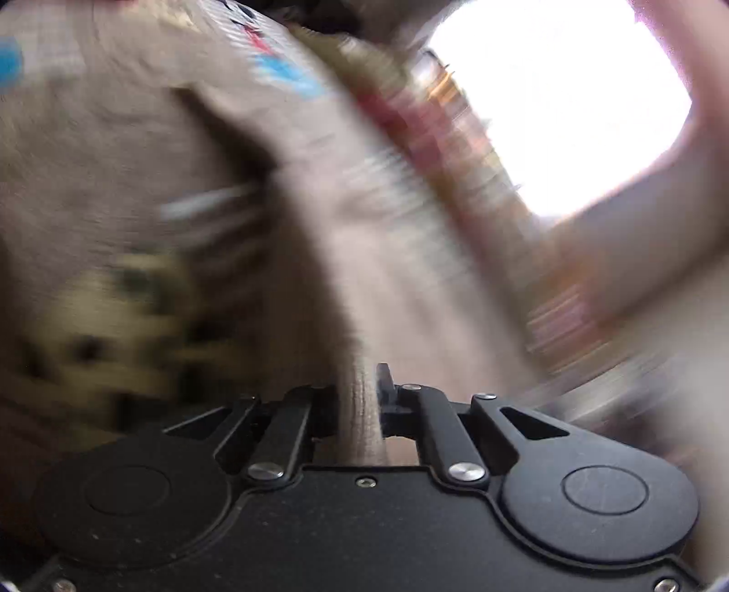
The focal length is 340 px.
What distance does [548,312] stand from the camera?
912 millimetres

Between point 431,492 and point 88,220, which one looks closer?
point 431,492

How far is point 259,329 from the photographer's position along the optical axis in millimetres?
211

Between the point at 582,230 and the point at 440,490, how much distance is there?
6.841 feet

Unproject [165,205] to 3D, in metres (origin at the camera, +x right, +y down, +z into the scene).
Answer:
(-0.132, -0.058, 0.190)

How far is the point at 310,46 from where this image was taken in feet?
2.584

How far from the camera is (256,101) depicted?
14.52 inches

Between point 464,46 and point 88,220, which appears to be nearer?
point 88,220

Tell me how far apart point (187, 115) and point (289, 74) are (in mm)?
390

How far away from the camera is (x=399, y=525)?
4.7 centimetres

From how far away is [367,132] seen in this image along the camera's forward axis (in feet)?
2.559

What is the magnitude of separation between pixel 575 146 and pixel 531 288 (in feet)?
4.195

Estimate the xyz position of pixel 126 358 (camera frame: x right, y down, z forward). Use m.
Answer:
(-0.118, 0.032, 0.134)

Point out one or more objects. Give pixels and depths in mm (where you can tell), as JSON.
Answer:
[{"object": "beige sweater", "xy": [387, 273]}, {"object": "printed blanket", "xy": [91, 181], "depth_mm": 145}]

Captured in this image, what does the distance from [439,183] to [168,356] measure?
830 mm

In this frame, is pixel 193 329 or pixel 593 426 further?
pixel 593 426

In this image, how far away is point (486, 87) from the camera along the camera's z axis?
153.5cm

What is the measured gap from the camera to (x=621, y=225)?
1.580 metres
